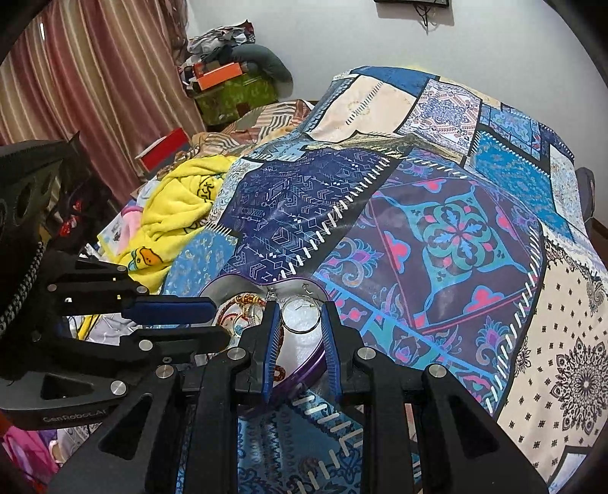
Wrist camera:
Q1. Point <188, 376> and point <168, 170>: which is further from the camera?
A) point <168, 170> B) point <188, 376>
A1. A

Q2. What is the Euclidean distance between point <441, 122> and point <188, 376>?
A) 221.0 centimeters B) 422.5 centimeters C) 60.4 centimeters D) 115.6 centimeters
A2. C

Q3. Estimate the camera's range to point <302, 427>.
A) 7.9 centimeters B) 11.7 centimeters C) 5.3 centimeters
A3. B

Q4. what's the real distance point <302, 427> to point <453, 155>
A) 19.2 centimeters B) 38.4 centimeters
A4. B

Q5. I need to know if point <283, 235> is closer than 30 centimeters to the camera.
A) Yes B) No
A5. A

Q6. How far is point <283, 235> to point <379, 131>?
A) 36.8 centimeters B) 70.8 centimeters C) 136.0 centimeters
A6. A

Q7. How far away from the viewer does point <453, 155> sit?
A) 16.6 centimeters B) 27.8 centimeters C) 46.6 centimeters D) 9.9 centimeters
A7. B

